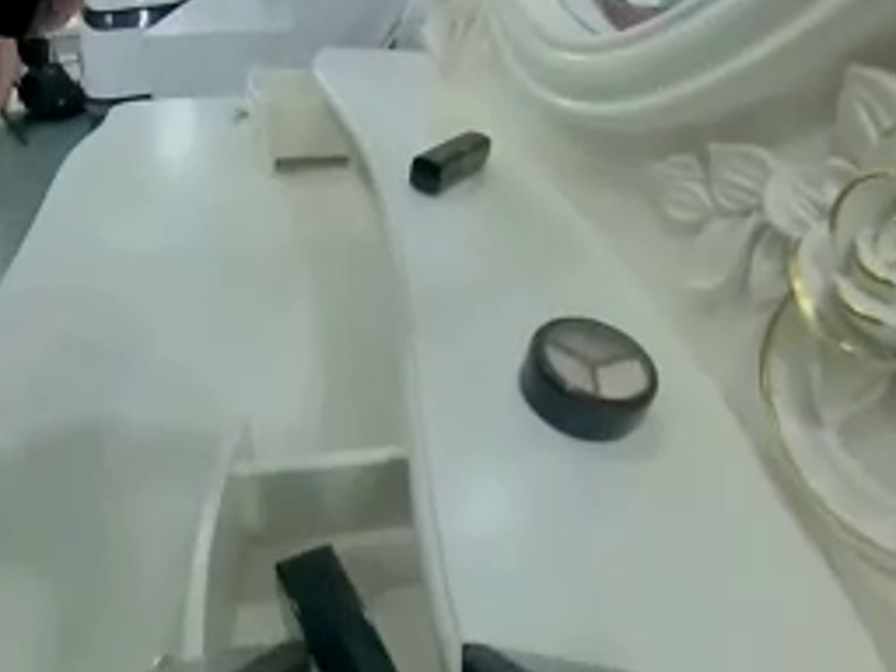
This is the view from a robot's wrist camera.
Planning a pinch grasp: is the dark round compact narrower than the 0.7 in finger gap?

No.

